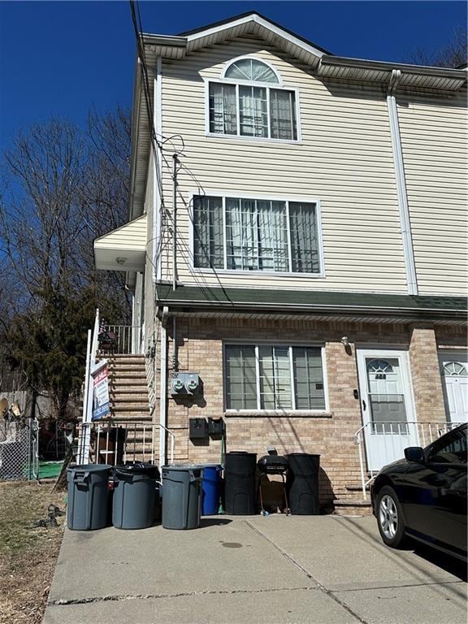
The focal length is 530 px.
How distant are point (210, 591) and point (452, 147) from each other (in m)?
10.9

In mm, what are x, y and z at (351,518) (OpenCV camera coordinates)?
(1812, 3192, 8219)

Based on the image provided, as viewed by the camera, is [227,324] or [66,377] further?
[66,377]

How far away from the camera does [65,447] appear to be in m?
19.8

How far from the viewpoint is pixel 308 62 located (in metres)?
11.8

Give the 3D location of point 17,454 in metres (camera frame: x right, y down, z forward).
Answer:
(-5.43, 3.58, 13.35)

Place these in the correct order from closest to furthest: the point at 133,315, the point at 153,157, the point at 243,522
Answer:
the point at 243,522, the point at 153,157, the point at 133,315

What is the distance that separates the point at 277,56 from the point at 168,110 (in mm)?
2966

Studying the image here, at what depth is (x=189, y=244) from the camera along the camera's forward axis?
33.6 feet

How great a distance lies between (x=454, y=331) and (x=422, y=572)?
21.2 ft

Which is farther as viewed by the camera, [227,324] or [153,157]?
[153,157]

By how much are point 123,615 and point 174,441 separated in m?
4.93

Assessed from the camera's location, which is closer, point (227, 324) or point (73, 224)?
point (227, 324)

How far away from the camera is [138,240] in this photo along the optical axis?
537 inches

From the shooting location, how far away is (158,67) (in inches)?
432

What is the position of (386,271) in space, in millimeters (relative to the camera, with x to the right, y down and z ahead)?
(3107, -820, 10859)

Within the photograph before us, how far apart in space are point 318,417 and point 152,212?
5.51 meters

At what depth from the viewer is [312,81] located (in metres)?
11.8

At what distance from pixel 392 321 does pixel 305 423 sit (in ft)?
8.86

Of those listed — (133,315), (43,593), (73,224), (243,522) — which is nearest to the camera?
(43,593)

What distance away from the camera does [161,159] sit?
10.6m

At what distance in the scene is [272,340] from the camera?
10.0m

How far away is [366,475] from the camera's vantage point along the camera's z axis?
9.64 meters
